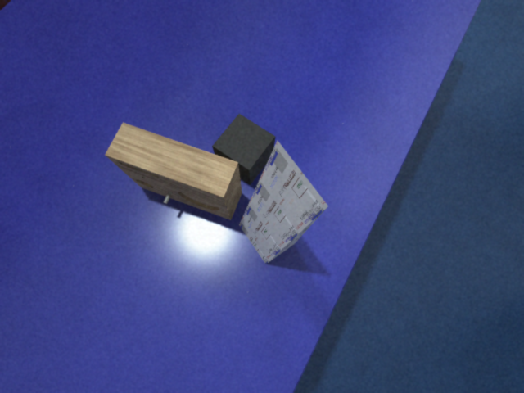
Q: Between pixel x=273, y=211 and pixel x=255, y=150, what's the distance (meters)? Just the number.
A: 0.109
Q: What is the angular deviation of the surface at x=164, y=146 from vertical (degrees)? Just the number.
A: 90
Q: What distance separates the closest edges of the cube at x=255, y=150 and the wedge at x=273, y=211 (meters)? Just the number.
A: 0.037
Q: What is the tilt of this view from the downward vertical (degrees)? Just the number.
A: 17
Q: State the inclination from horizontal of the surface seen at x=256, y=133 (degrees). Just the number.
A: 0
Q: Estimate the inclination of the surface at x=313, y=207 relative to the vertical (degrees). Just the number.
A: 13
